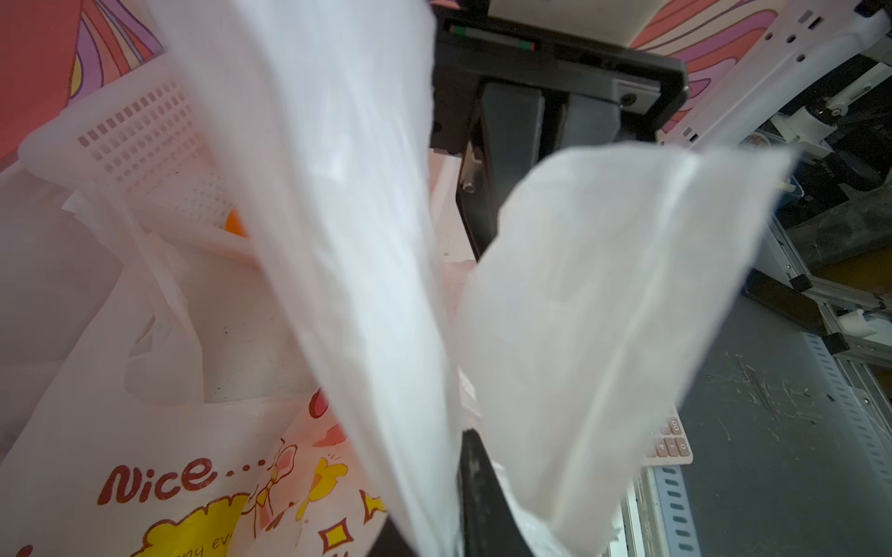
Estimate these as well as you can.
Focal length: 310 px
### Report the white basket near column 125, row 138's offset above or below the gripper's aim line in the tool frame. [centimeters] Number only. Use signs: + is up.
6.0

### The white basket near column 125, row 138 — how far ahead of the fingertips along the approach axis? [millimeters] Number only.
290

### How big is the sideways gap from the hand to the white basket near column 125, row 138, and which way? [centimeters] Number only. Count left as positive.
33.8

